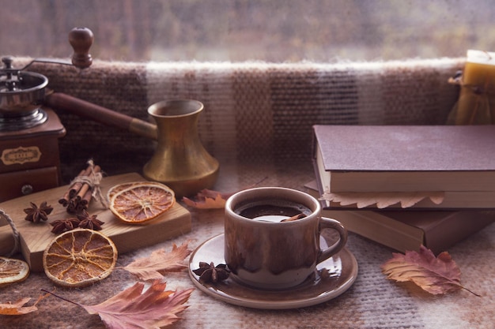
the ceramic saucer @ (x=289, y=298) depth (from camera) (mm) = 735
pixel (x=143, y=54) distance from viewpoint (mm) = 1094
the dried autumn leaf @ (x=383, y=198) depth estimate (mm) = 817
Euclidean the ceramic saucer @ (x=289, y=298)–the star anise @ (x=212, y=272) (mm) = 70
Euclidean the dried orange slice @ (x=79, y=258)–the dried autumn leaf @ (x=383, y=198) (mm) = 272
3D dist the brown ceramic coffee cup @ (x=276, y=237) to pixel (x=434, y=231) (mm) = 165
pixel (x=349, y=83) ↔ pixel (x=273, y=42) distance (mm) = 126
